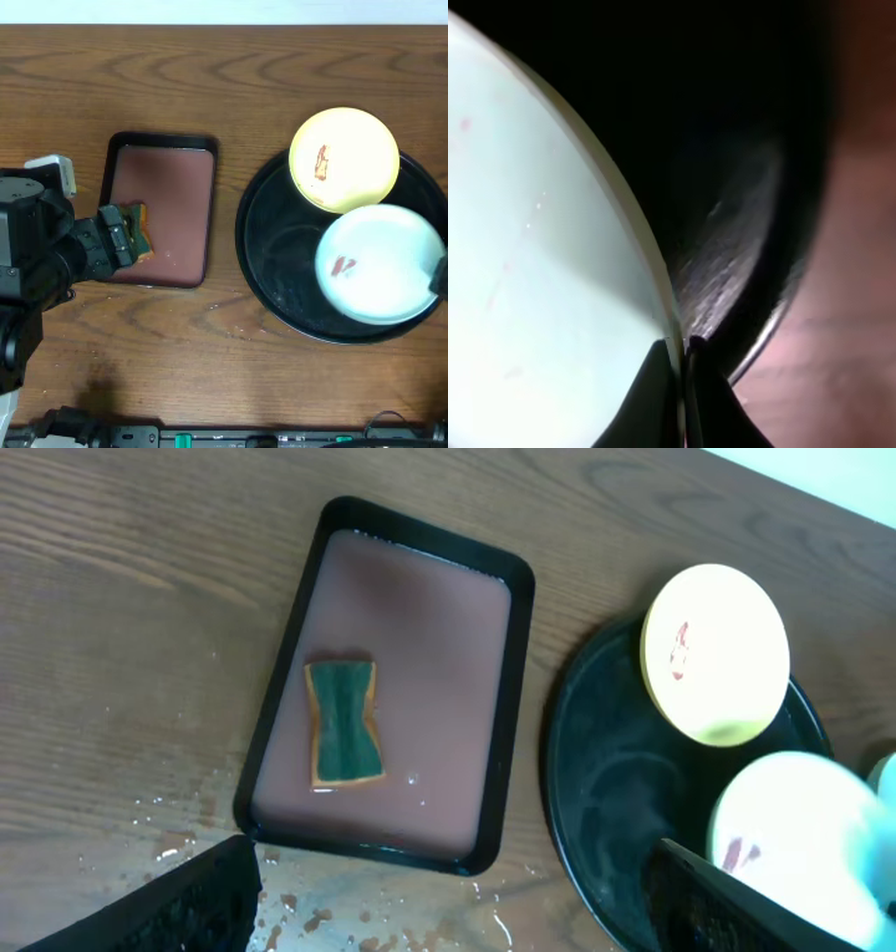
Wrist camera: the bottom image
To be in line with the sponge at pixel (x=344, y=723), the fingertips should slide 8 centimeters to the left.
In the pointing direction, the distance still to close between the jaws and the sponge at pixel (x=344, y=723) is 22 centimeters.
